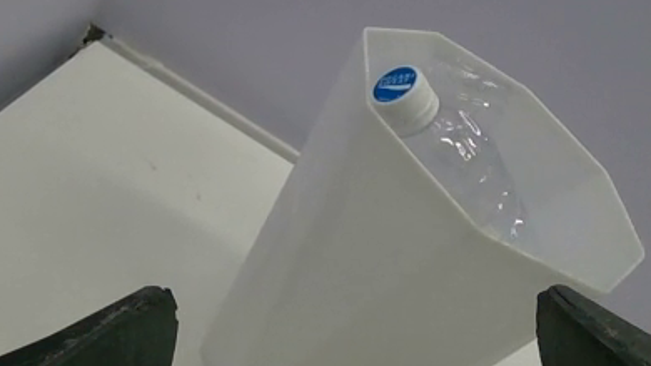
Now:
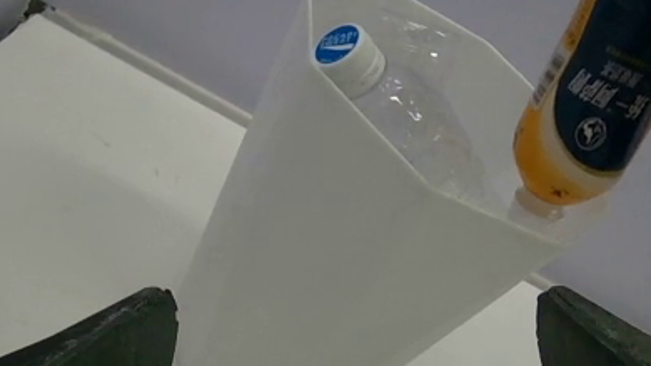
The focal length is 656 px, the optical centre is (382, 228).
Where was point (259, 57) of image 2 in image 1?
[305, 93]
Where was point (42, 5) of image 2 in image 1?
[101, 33]
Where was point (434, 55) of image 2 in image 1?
[485, 104]
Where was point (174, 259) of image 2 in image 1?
[213, 282]
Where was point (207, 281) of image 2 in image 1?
[246, 307]
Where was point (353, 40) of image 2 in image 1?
[410, 82]
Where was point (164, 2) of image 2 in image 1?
[218, 36]
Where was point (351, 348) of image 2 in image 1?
out of view
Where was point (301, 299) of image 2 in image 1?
[339, 330]
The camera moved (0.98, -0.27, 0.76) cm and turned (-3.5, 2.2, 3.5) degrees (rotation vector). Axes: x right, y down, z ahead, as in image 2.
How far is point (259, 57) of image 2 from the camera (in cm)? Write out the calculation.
Match in image 1: (305, 93)
Lens distortion: small
Corrected for the turn = (305, 93) rotated by (3.5, -2.2, -3.5) degrees = (269, 56)
Shift in x = 269 - 259 = 10 px
Pixels from centre = 269 - 382 = -113 px
Depth = (focal length * move right - pixels from centre * move ahead) / shift = (656 * 0.98 - (-113) * 0.76) / 10 = (642.88 - (-85.88)) / 10 = 728.76 / 10 = 72.9 cm
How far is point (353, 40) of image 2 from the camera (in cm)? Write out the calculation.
Match in image 1: (410, 82)
Lens distortion: small
Corrected for the turn = (410, 82) rotated by (3.5, -2.2, -3.5) degrees = (375, 39)
Shift in x = 375 - 353 = 22 px
Pixels from centre = 375 - 382 = -7 px
Depth = (focal length * move right - pixels from centre * move ahead) / shift = (656 * 0.98 - (-7) * 0.76) / 22 = (642.88 - (-5.32)) / 22 = 648.2 / 22 = 29.5 cm
